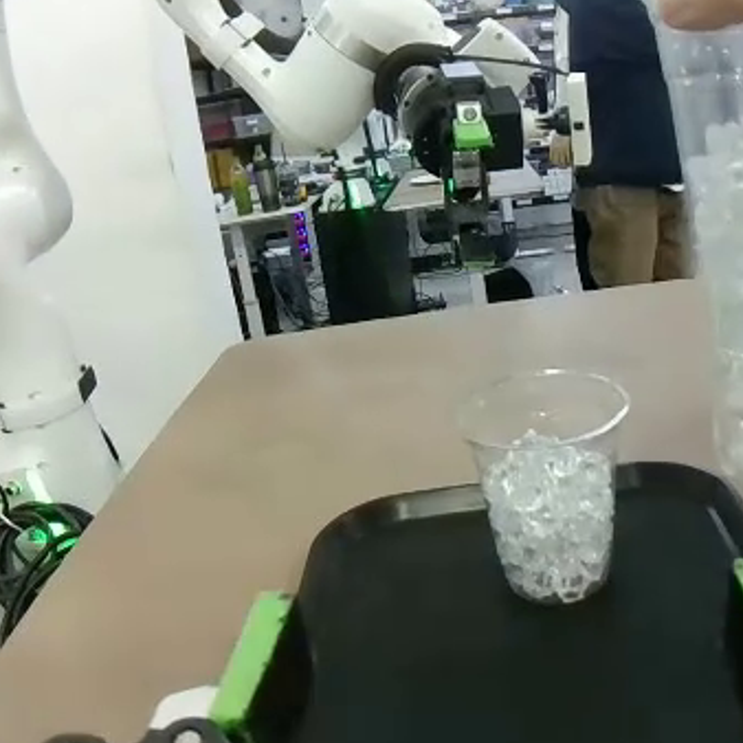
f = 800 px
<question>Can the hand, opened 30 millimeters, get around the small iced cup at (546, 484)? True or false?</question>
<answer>false</answer>
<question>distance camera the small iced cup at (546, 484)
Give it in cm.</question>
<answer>approximately 37.9 centimeters</answer>
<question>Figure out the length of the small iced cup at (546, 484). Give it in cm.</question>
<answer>approximately 12.2 centimeters</answer>
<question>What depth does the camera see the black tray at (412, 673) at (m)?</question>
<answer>approximately 0.362 meters</answer>
